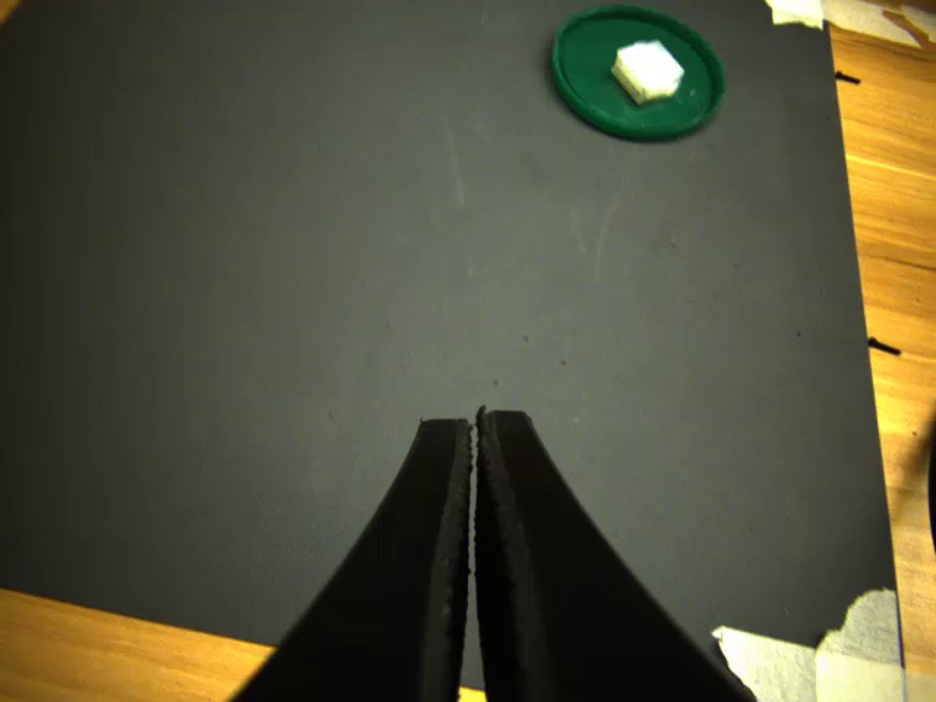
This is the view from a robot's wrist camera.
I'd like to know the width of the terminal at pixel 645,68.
2.9 cm
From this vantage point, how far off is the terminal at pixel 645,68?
42.6 cm
